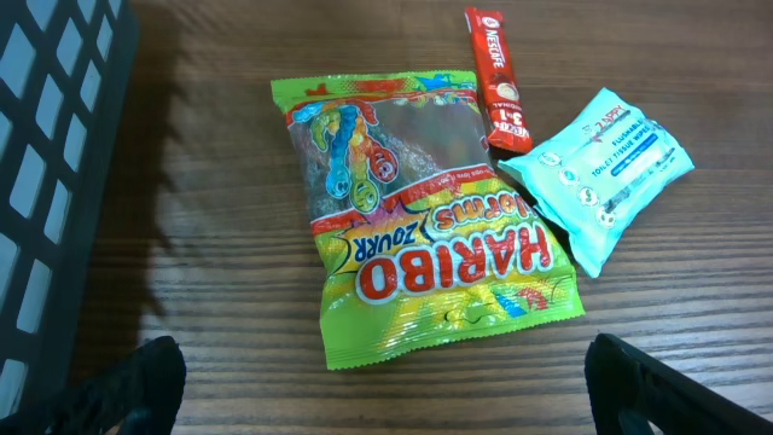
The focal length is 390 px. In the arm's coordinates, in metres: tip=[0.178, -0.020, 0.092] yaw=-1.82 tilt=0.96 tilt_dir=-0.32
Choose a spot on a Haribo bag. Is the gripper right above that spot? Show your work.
Haribo bag: pixel (423, 230)
Where the gripper would land: (362, 393)
Offset right in the image ~ 0.027 m
Offset up in the image ~ 0.074 m
Image right, in the arm's axes = (cos(yaw), sin(yaw)) = (cos(-1.82), sin(-1.82)) = (-0.247, -0.969)
Image up, in the arm's axes = (-sin(yaw), cos(yaw)) = (0.969, -0.247)
Move = offset right * image right + offset up * image up = 0.027 * (-0.247, -0.969) + 0.074 * (0.969, -0.247) = (0.065, -0.044) m
Goal = tip + move = (0.178, -0.020) + (0.065, -0.044) = (0.243, -0.064) m
Length of the move = sqrt(0.065**2 + (-0.044)**2) = 0.078 m
Lined up (within 0.02 m)? 0.078 >= 0.02, so no
